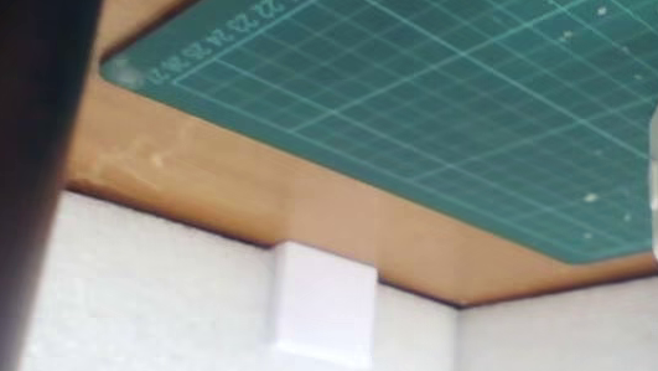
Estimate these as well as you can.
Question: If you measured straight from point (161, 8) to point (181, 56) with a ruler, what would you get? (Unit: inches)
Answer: It's about 1.0in.

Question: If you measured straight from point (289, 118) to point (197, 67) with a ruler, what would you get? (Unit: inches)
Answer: It's about 1.9in.

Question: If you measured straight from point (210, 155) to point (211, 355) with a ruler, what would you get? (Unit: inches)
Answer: It's about 4.9in.

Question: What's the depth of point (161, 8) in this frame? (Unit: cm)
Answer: Around 30.9cm.

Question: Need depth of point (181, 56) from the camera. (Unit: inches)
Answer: Roughly 13.0in.

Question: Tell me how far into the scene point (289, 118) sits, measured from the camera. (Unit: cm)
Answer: Roughly 37.0cm.

